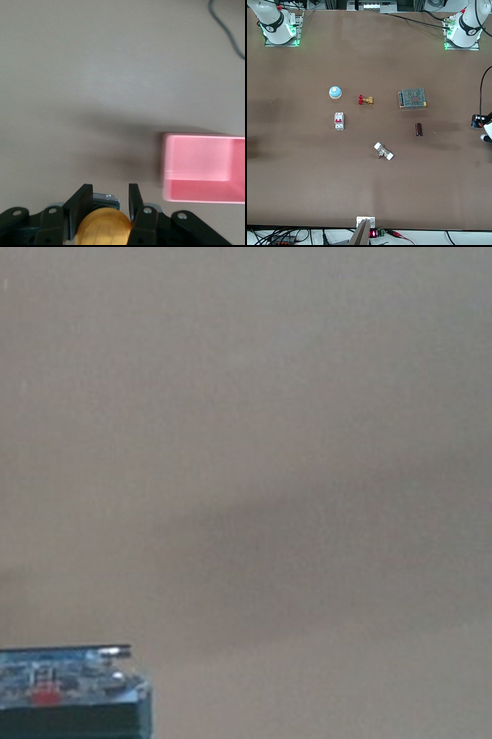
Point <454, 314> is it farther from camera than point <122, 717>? yes
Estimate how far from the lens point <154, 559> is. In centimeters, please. 23.7
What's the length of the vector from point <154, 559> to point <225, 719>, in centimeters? 5.8
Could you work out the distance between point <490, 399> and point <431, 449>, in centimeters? 2.0
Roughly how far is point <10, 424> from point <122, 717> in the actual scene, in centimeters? 9.5
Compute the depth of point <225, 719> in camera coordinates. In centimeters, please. 26.2
